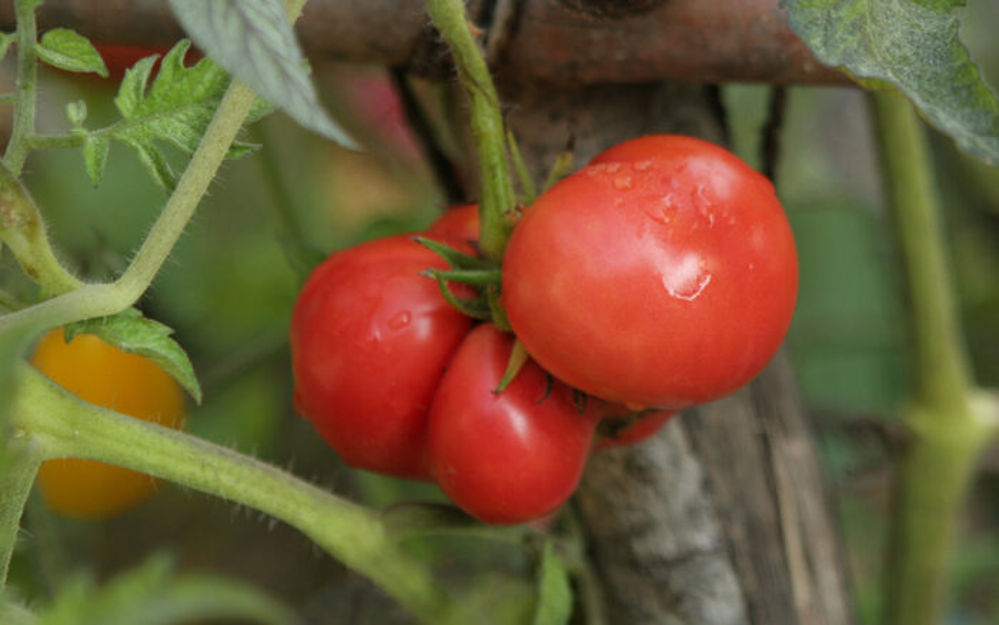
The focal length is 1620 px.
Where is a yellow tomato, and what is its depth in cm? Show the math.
Position in the image: (116, 394)
Endpoints: (96, 518), (107, 343)
Span in pixels = sqrt((107 - 96)^2 + (518 - 343)^2) = 175 px
True span ≈ 5.2 cm
Distance = focal length * true span / span in pixels = 1620 * 5.2 / 175 = 48.1 cm
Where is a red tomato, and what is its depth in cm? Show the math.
Position in the image: (654, 276)
Endpoints: (505, 304), (794, 244)
Span in pixels = sqrt((794 - 505)^2 + (304 - 244)^2) = 295 px
True span ≈ 6.1 cm
Distance = focal length * true span / span in pixels = 1620 * 6.1 / 295 = 33.5 cm
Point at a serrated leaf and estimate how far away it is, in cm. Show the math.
Position in the image: (170, 109)
Endpoints: (133, 149), (214, 64)
Span in pixels = sqrt((214 - 133)^2 + (149 - 64)^2) = 117 px
True span ≈ 2.4 cm
Distance = focal length * true span / span in pixels = 1620 * 2.4 / 117 = 33.2 cm
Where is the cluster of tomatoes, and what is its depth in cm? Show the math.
Position in the image: (574, 303)
Endpoints: (308, 418), (788, 230)
Span in pixels = sqrt((788 - 308)^2 + (418 - 230)^2) = 516 px
True span ≈ 11.2 cm
Distance = focal length * true span / span in pixels = 1620 * 11.2 / 516 = 35.2 cm
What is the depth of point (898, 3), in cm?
33.7
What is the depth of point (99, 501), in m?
0.493
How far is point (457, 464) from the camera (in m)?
0.360
